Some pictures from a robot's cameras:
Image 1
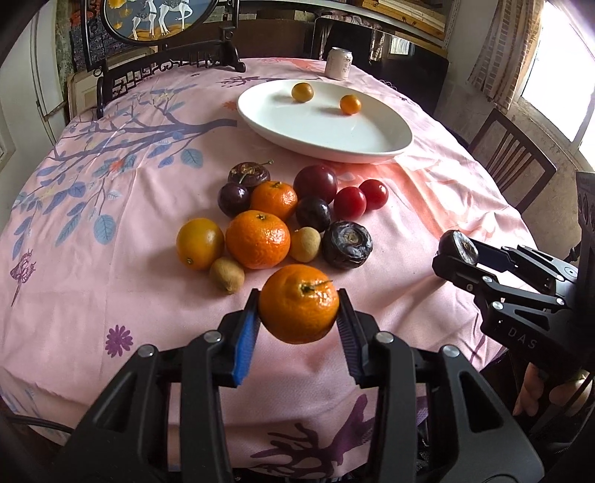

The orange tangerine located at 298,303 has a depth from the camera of 9.4 centimetres.
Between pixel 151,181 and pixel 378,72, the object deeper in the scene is pixel 378,72.
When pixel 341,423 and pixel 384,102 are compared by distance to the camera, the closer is pixel 341,423.
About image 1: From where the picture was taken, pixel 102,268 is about 14.1 centimetres away.
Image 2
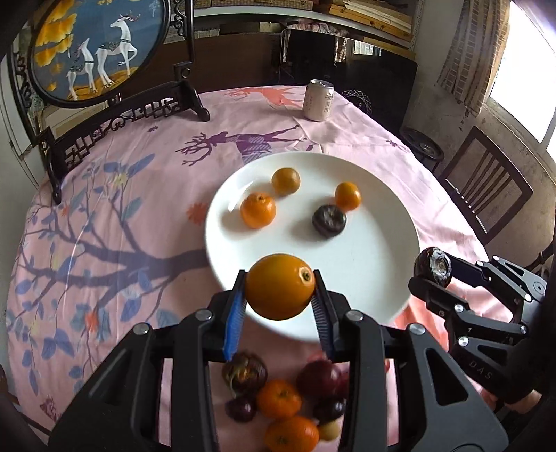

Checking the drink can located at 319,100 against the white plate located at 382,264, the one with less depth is the white plate.
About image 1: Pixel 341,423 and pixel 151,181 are 26.9 centimetres apart.
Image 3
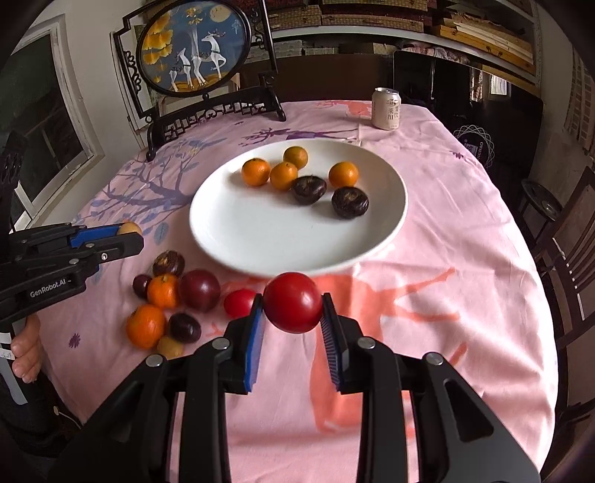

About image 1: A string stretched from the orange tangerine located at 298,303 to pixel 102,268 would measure 17.3 centimetres.
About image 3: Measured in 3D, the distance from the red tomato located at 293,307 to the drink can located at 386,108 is 46.5 centimetres.
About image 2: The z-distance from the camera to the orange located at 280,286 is 9.6 centimetres.
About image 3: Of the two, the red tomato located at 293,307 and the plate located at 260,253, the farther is the plate.
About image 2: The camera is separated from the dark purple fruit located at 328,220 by 24.0 centimetres.
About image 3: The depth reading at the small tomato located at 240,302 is 17.8 centimetres.
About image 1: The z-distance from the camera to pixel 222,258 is 14.5 centimetres.
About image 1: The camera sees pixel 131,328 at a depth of 12.1 centimetres.
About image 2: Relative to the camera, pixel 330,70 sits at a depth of 200.5 centimetres.
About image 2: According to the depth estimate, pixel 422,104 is 110.4 centimetres from the camera.
